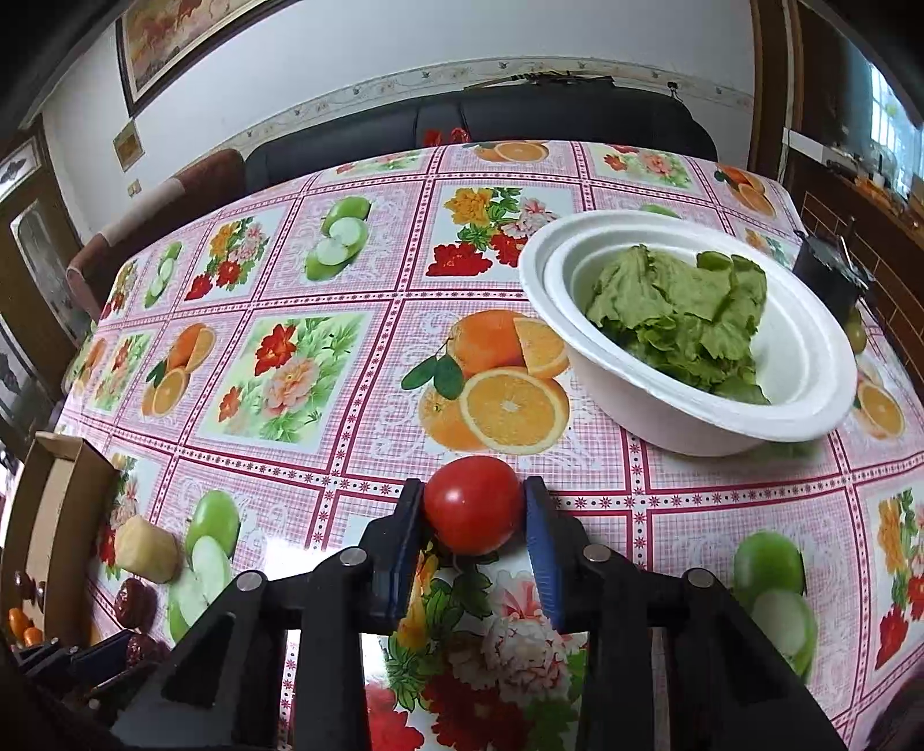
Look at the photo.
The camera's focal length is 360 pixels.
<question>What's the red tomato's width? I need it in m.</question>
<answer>The red tomato is roughly 0.031 m across.</answer>
